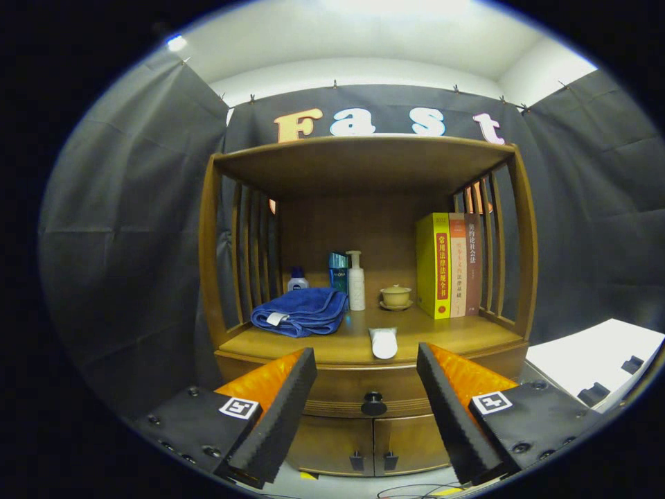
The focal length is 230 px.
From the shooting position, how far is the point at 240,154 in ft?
1.25

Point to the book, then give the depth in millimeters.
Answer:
[434,265], 506 millimeters

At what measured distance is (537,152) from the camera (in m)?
0.90

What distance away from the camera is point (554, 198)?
33.00 inches

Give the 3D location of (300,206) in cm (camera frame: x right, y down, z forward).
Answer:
(-11.0, -16.8, 75.5)

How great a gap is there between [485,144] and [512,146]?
72mm

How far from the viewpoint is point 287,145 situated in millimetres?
366

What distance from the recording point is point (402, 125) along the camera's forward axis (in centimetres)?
112.5

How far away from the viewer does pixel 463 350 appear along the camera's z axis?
0.30 meters

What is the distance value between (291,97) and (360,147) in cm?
141.5

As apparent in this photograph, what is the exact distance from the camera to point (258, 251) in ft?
1.97

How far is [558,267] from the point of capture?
0.81 meters

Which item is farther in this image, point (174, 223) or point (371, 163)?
point (174, 223)

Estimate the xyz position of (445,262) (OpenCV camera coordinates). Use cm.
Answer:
(26.9, 3.4, 49.5)

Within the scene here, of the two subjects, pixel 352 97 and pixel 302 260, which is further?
pixel 352 97

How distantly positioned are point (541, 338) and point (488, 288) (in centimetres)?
105.4

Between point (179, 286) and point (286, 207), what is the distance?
618mm

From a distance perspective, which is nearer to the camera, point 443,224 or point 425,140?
point 425,140

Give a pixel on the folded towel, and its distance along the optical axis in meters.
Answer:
(300, 312), 0.466 meters
